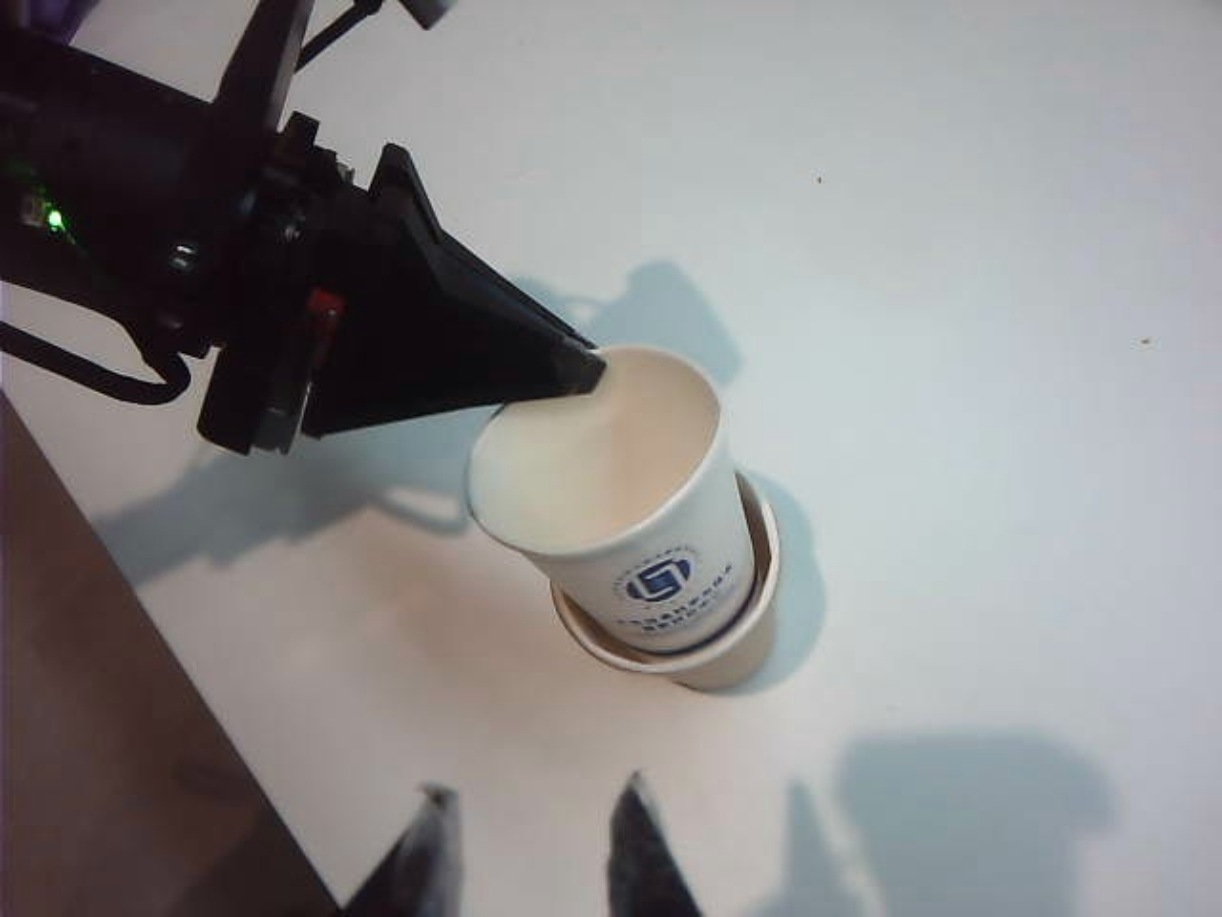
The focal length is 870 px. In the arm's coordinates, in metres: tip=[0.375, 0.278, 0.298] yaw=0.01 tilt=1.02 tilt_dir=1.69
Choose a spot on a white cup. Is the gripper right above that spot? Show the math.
White cup: pixel (608, 486)
Spot straight below the gripper: (720, 860)
Error right in the image ~ -0.021 m
Error up in the image ~ 0.096 m
Image right, in the arm's axes = (cos(yaw), sin(yaw)) = (cos(0.01), sin(0.01)) = (1.000, 0.010)
Image up, in the arm's axes = (-sin(yaw), cos(yaw)) = (-0.010, 1.000)
Move = error right * image right + error up * image up = -0.021 * (1.000, 0.010) + 0.096 * (-0.010, 1.000) = (-0.022, 0.096) m
Target = tip + move = (0.375, 0.278) + (-0.022, 0.096) = (0.353, 0.374) m
Distance to move = sqrt((-0.022)**2 + 0.096**2) = 0.098 m
Lined up (within 0.02 m)? 0.098 >= 0.02, so no
